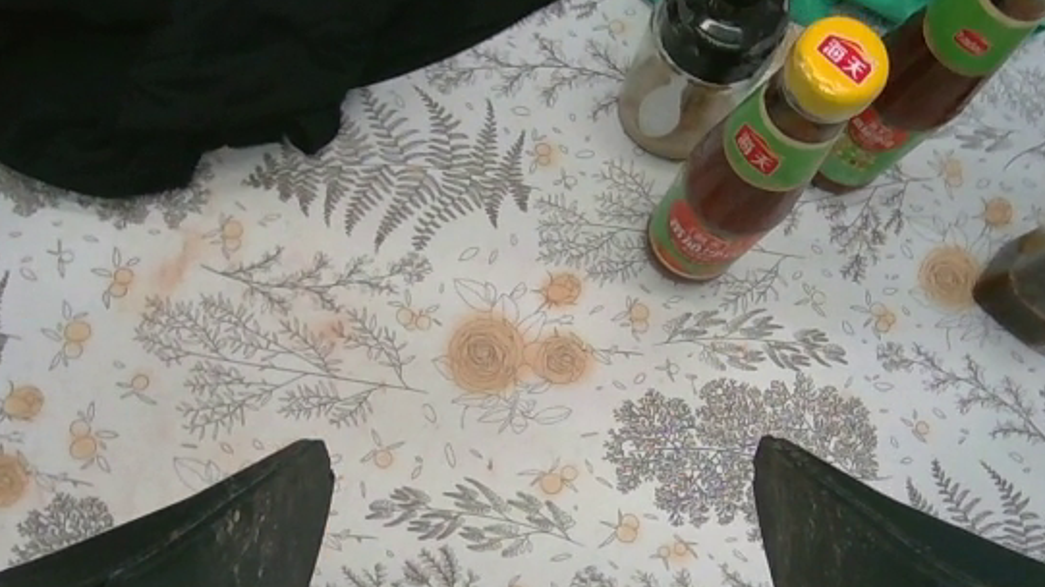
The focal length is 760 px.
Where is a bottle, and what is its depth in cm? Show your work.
Pixel: (947, 49)
Endpoints: (922, 8), (990, 77)
Apparent size = sqrt((990 - 922)^2 + (77 - 8)^2) = 97 px
Real size: about 4.2 cm
Distance = focal length * real size / apparent size = 760 * 4.2 / 97 = 32.9 cm
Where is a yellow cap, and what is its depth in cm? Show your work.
Pixel: (837, 70)
Endpoints: (799, 105), (872, 31)
Apparent size = sqrt((872 - 799)^2 + (105 - 31)^2) = 104 px
Real size: about 3.3 cm
Distance = focal length * real size / apparent size = 760 * 3.3 / 104 = 24.1 cm
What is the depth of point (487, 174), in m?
0.43
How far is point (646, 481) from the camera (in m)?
0.41
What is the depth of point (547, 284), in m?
0.42
